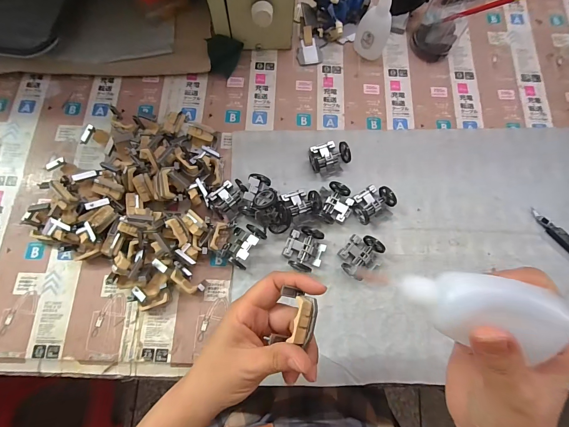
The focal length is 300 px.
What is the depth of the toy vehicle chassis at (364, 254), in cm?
34.3
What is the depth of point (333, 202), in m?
0.34
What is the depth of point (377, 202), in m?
0.35
